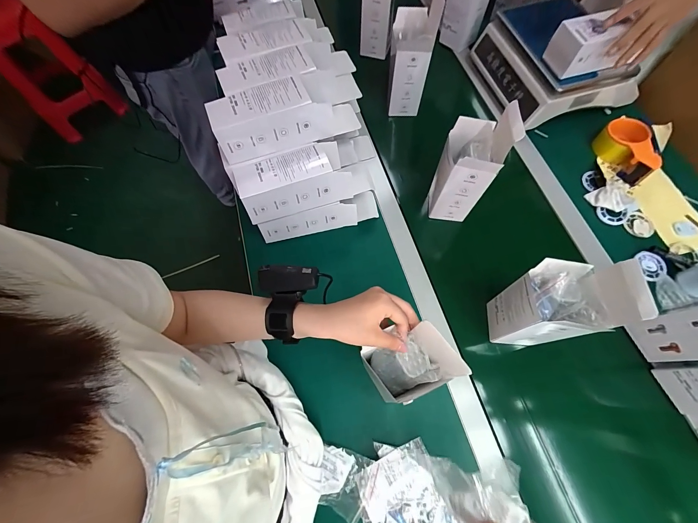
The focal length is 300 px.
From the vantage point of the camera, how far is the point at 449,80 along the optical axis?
2.887ft

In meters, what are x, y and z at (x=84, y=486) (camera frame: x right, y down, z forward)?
(-0.147, 0.125, 0.167)

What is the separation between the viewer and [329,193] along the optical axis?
0.55m

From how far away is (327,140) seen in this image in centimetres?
54.8

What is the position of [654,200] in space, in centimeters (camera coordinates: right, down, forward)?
(63.0, -12.7, 62.0)

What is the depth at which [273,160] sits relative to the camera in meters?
0.53

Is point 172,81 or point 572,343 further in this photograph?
point 172,81

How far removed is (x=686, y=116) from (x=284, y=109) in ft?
2.74

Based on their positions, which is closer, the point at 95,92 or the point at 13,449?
the point at 13,449

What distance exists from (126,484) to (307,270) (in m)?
0.24

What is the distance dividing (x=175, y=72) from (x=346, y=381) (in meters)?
0.82

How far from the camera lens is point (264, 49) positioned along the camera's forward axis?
529 mm

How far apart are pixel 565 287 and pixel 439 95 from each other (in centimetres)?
74.9

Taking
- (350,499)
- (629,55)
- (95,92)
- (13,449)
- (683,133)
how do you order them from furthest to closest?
(95,92) → (683,133) → (629,55) → (350,499) → (13,449)

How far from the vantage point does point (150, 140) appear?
167.7cm

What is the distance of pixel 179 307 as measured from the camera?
375 mm

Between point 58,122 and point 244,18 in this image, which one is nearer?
point 244,18

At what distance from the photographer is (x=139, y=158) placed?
1671 mm

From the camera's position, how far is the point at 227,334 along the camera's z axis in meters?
0.38

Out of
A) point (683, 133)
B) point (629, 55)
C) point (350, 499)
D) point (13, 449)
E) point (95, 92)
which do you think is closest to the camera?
point (13, 449)

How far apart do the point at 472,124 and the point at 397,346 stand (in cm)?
38.3

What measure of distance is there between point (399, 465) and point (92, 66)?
2.17 meters

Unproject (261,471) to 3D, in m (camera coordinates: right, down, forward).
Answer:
(-0.087, 0.209, 0.299)
